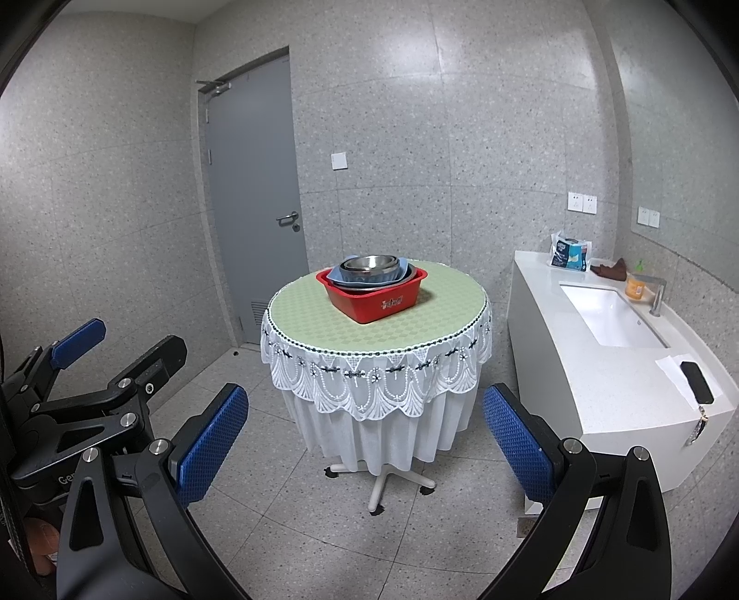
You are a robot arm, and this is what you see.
### Find the red plastic basin. Give the pixel, then the depth in cm. (Use None if it's out of view.)
(374, 300), 57.7 centimeters

### Determine the distance from the spot at (250, 364) to the spot at (144, 313). Reply in plain English.
90.6 centimeters or so.

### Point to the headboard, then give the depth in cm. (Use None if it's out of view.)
None

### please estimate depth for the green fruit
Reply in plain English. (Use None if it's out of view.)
None

### Point to a round table, then give the depth in cm. (Use None if it's out of view.)
(439, 318), 60.6 centimeters

### Find the tissue pack. Give the pixel, then the depth in cm. (Use None if it's out of view.)
(570, 251), 100.0 centimeters

### Tell me the depth offset from the spot at (446, 121) to the spot at (185, 325). Reply in plain English.
Looks like 78.1 centimeters.

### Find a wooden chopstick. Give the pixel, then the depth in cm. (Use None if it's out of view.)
None

